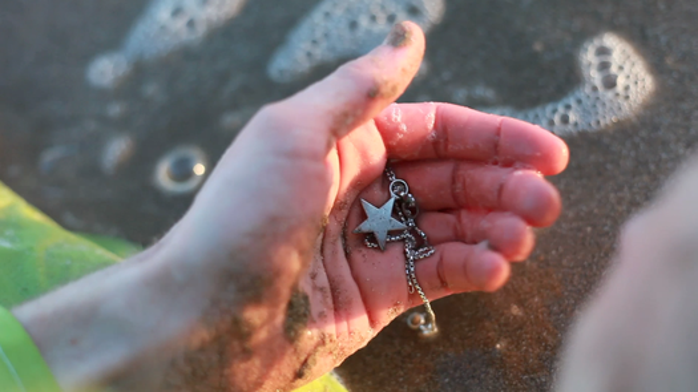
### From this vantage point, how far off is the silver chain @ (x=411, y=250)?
About 22.0 cm.

